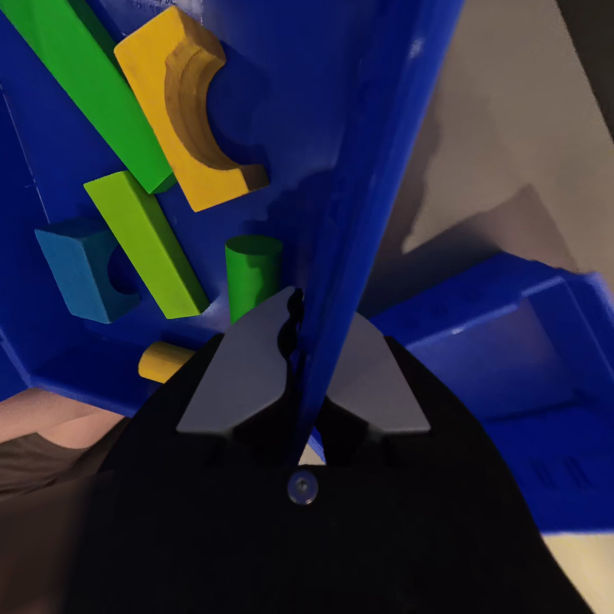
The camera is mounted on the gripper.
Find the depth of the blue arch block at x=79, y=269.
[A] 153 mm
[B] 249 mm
A
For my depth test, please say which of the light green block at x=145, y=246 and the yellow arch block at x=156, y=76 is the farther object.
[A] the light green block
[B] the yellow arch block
A
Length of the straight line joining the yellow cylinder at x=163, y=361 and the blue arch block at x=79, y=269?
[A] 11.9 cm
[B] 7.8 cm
B
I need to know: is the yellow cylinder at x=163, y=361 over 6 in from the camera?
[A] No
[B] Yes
B
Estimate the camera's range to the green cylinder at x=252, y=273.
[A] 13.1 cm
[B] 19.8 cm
A
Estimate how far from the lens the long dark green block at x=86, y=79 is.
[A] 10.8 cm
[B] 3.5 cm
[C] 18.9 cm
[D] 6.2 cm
A
